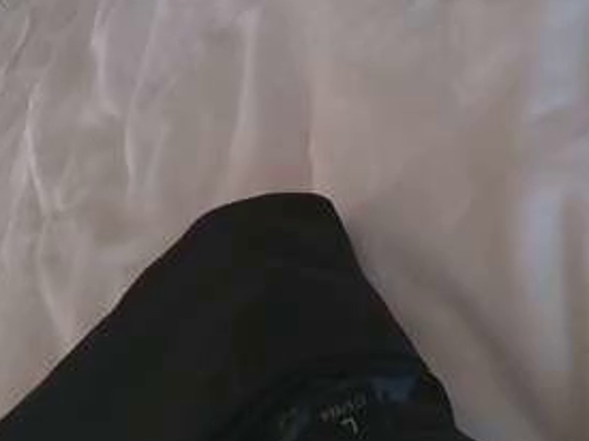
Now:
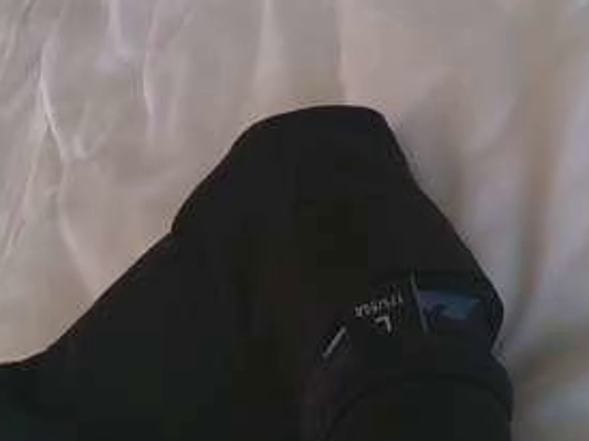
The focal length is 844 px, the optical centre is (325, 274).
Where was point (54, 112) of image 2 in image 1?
[37, 161]
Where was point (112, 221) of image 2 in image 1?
[88, 279]
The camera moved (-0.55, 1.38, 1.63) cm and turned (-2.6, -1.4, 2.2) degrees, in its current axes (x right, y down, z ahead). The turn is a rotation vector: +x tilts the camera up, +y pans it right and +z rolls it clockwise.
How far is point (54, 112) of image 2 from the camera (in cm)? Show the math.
Match in image 1: (37, 161)
Lens distortion: small
Corrected for the turn = (37, 161) rotated by (2.6, 1.4, -2.2) degrees = (53, 134)
Parallax in y = 134 − 112 = 22 px
Pixels from centre = 134 − 274 = -140 px
Depth = (focal length × move down − pixels from centre × move ahead) ÷ parallax = (844 × 1.38 − (-140) × 1.63) ÷ 22 = (1164.72 − (-228.2)) ÷ 22 = 1392.92 ÷ 22 = 63.3 cm
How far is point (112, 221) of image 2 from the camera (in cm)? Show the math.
Match in image 1: (88, 279)
Lens distortion: small
Corrected for the turn = (88, 279) rotated by (2.6, 1.4, -2.2) degrees = (110, 249)
Parallax in y = 249 − 221 = 28 px
Pixels from centre = 249 − 274 = -25 px
Depth = (focal length × move down − pixels from centre × move ahead) ÷ parallax = (844 × 1.38 − (-25) × 1.63) ÷ 28 = (1164.72 − (-40.75)) ÷ 28 = 1205.47 ÷ 28 = 43.1 cm
